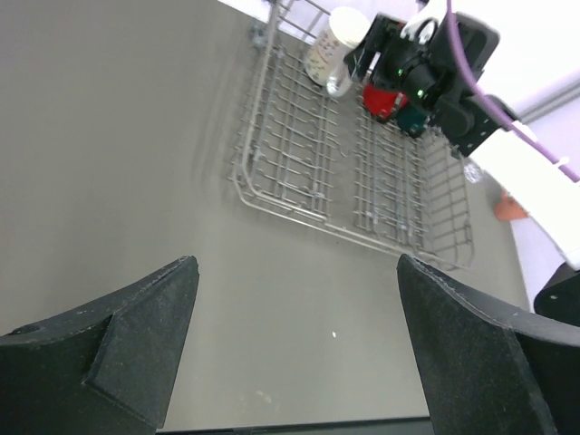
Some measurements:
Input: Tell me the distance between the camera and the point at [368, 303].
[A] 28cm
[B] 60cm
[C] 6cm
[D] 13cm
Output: [B] 60cm
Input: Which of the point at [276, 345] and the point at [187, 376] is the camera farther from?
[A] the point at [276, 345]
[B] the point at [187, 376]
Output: [A] the point at [276, 345]
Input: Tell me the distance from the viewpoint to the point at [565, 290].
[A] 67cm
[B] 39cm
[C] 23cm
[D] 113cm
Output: [B] 39cm
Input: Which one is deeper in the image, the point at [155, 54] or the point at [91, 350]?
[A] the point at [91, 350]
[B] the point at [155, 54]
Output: [B] the point at [155, 54]
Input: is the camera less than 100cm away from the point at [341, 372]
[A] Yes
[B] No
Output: [A] Yes
